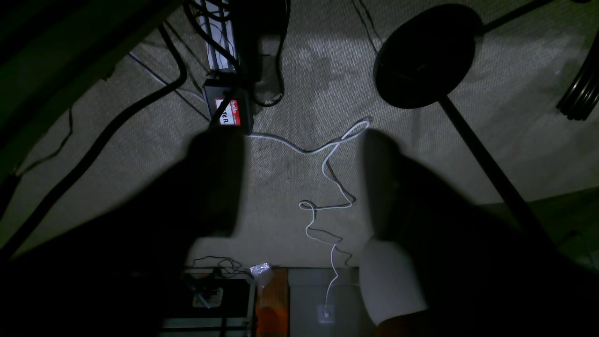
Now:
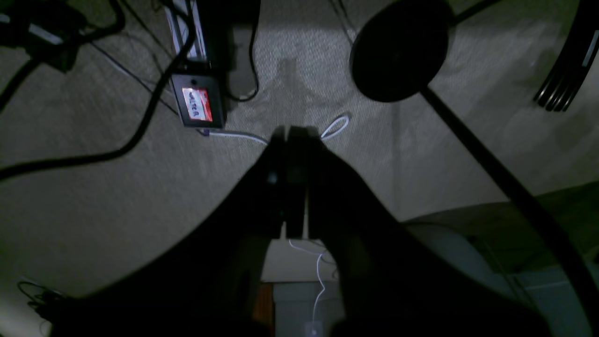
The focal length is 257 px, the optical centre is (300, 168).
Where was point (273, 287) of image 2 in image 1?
[289, 272]
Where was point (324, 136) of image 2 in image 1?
[344, 138]
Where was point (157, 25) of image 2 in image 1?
[190, 36]
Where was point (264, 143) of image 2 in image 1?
[285, 143]
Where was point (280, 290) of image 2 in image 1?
[294, 274]
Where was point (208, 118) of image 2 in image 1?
[237, 124]
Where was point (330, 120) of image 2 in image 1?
[351, 124]
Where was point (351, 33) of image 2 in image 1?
[377, 43]
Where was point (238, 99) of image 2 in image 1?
[264, 104]
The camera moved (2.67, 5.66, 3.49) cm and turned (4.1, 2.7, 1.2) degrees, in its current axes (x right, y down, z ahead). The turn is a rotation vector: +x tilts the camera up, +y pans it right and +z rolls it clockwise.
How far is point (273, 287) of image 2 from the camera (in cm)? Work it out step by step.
In image 1: (289, 272)
Lens distortion: small
Corrected for the turn = (289, 272) rotated by (-4.1, -2.7, -1.2) degrees = (279, 295)
Disparity in y = 295 - 287 = 8 px, too small to triangulate
Estimated depth ~ 150.7 cm
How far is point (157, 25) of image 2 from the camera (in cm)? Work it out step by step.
In image 1: (190, 36)
Lens distortion: small
Corrected for the turn = (190, 36) rotated by (-4.1, -2.7, -1.2) degrees = (177, 58)
Disparity in y = 58 - 25 = 33 px
Pixels from centre = 58 - 168 = -110 px
Depth = (focal length * move down - pixels from centre * move ahead) / disparity = (257 * 5.66 - (-110) * 3.49) / 33 = (1454.62 - (-383.9)) / 33 = 1838.52 / 33 = 55.7 cm
